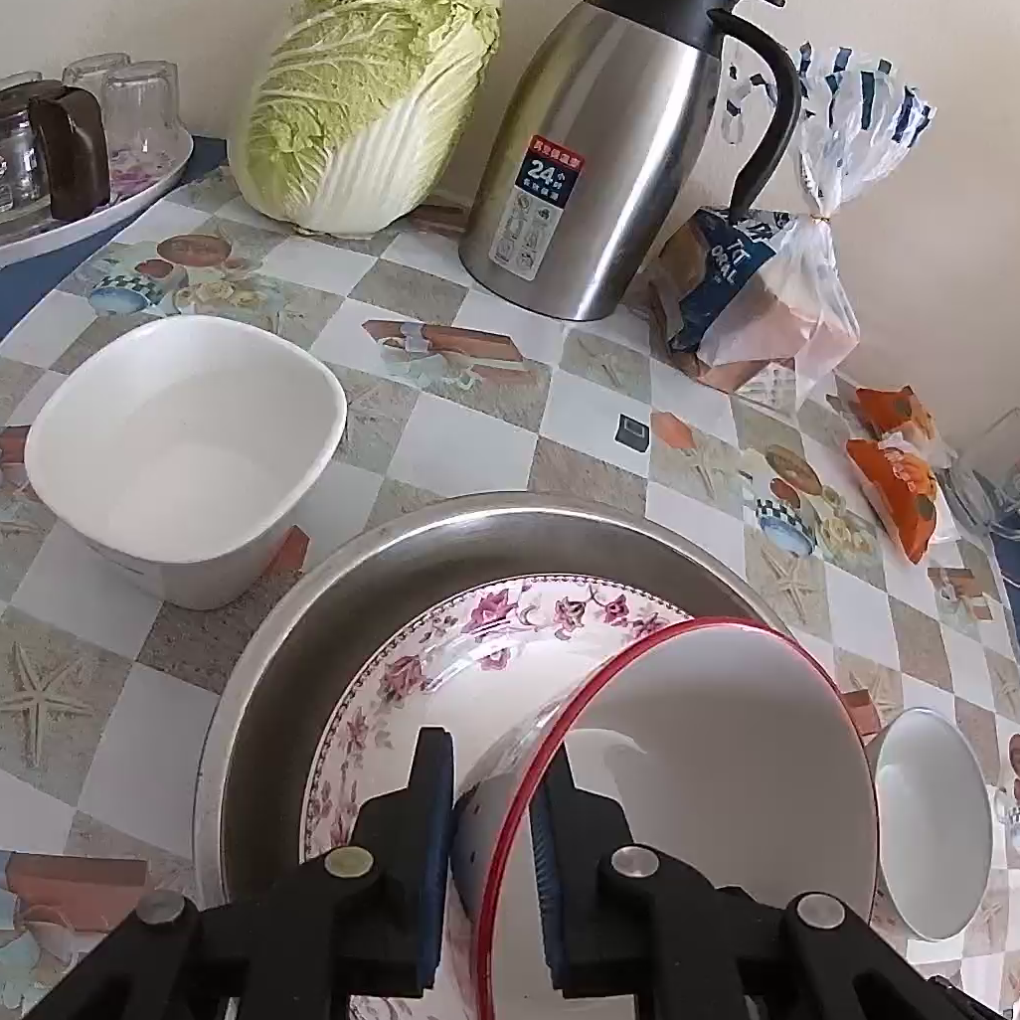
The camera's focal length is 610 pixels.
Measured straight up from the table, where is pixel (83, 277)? 0 mm
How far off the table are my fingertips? 95 mm
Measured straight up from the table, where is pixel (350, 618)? 56 mm
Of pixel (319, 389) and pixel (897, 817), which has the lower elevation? pixel (897, 817)
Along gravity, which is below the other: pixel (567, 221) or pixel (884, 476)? pixel (884, 476)
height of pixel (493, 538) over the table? 55 mm
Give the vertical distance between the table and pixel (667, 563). 54 mm
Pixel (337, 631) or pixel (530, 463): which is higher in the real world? pixel (337, 631)
